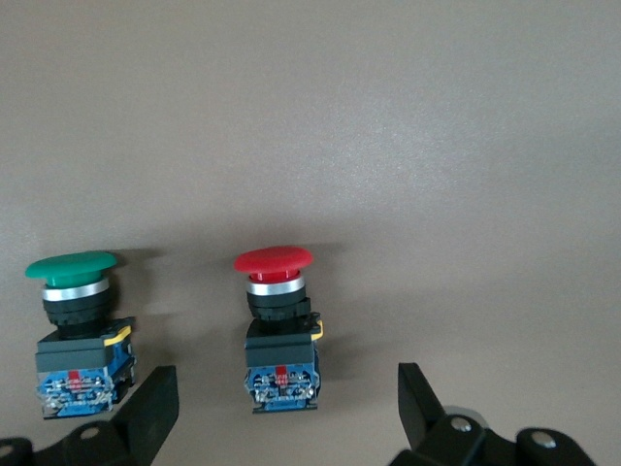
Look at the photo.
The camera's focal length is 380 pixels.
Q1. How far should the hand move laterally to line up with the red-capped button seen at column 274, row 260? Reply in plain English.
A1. Around 0.007 meters to the left.

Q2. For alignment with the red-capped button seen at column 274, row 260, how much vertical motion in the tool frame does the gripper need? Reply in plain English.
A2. Moving 0.045 meters up aligns it.

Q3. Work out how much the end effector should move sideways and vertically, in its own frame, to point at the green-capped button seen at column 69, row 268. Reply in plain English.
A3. The gripper should go 0.105 meters to the left and 0.042 meters up.

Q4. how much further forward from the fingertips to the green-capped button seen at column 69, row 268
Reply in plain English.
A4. 0.019 meters more.

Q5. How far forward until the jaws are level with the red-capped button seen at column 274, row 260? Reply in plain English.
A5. 0.022 meters.

